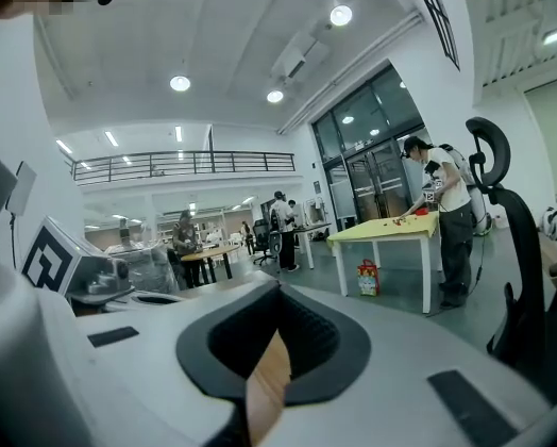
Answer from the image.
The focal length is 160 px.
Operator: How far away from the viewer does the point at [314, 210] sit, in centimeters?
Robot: 547.6 centimeters.
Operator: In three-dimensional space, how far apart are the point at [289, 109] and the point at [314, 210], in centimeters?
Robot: 408.8 centimeters.
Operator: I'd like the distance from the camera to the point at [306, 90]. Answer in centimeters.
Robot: 440.0 centimeters.
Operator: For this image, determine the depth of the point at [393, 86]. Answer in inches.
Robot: 108.4 inches.
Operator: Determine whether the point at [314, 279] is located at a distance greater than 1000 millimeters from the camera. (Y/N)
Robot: Y.
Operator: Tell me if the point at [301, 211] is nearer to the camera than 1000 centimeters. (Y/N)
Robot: Y.
